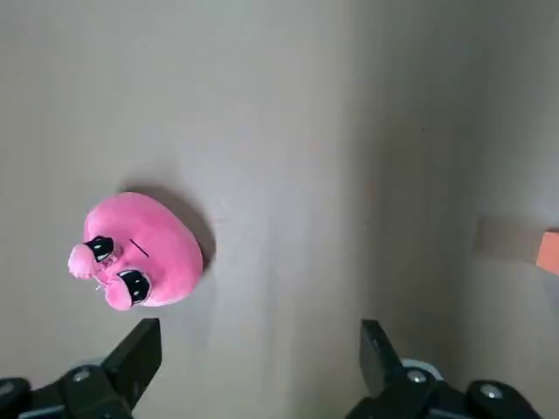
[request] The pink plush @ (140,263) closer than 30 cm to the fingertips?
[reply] No
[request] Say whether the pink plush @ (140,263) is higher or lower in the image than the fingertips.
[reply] Higher
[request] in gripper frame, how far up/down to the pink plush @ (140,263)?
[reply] 5.7 cm down
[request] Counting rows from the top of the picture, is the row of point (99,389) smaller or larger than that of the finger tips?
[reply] Larger
